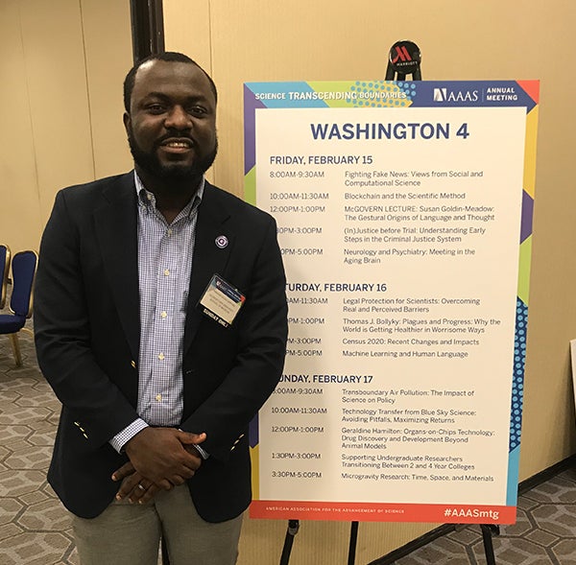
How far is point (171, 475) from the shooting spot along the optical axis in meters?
1.36

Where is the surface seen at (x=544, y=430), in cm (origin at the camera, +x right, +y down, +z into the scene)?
(130, 75, 309)

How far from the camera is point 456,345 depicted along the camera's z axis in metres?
1.68

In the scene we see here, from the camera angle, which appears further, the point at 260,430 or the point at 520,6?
the point at 520,6

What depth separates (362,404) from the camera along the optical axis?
171cm

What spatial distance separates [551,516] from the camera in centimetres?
283

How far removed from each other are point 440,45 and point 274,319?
51.8 inches

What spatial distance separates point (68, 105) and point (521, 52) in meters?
4.71

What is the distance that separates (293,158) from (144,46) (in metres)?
0.60

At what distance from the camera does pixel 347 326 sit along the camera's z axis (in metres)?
1.68

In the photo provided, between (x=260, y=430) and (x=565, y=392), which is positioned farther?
(x=565, y=392)

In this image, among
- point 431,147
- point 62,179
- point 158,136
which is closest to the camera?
point 158,136

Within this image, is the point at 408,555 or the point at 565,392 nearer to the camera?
the point at 408,555

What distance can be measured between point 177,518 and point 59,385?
0.45 meters

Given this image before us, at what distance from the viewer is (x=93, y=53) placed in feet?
18.0

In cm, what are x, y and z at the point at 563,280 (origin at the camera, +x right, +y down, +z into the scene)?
(132, -1, 294)

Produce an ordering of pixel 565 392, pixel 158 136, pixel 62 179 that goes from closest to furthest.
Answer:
1. pixel 158 136
2. pixel 565 392
3. pixel 62 179

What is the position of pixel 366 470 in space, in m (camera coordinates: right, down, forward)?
(0.22, 0.54, 1.73)

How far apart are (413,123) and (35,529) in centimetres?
232

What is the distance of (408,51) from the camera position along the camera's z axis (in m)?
1.66

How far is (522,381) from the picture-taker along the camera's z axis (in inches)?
67.6

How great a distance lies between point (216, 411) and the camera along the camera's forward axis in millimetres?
1377

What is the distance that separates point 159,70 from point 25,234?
6.30m
